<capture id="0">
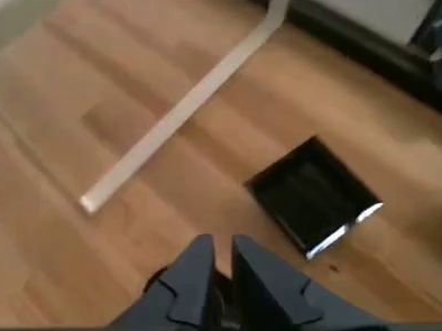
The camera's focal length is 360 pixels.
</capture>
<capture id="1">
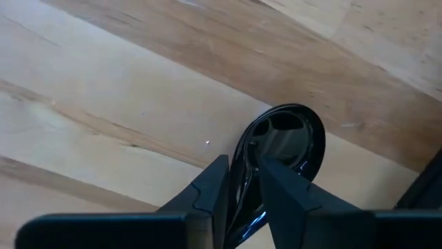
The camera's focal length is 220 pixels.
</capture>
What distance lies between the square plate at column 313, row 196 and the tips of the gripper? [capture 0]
5.6 inches

